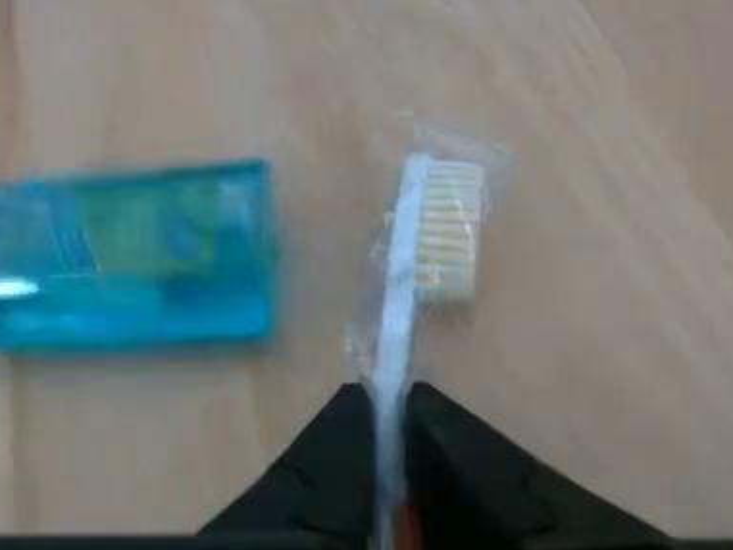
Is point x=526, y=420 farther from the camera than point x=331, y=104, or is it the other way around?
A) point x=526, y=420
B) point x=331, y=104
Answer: B
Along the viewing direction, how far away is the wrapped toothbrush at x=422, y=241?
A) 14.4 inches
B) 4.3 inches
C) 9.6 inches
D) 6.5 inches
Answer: B
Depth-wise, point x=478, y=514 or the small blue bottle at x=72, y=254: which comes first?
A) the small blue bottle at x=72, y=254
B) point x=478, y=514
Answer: B
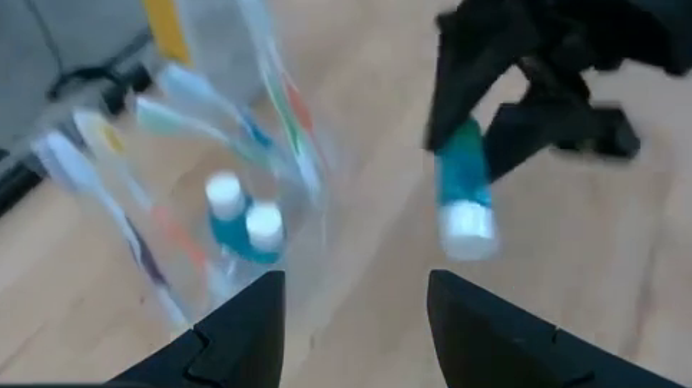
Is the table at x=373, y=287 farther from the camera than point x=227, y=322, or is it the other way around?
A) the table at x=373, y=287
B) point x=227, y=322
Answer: A
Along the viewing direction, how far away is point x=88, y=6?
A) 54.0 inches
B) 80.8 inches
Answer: B
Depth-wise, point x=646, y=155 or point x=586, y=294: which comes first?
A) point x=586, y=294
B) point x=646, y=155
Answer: A
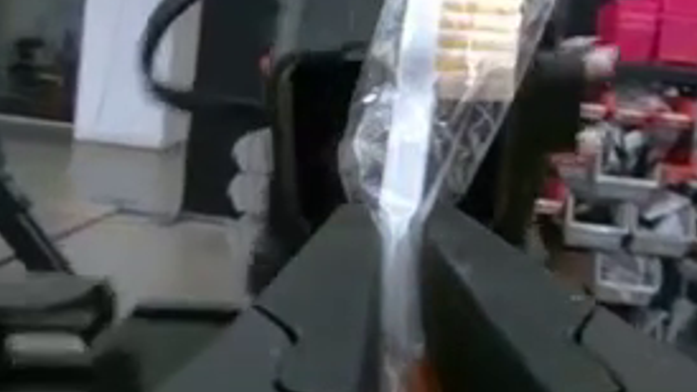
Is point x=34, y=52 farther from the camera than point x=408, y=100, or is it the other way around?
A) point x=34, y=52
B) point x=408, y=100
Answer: A
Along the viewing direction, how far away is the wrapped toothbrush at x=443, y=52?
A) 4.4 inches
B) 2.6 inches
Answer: A
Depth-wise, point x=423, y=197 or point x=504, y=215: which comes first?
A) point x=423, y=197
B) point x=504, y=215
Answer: A
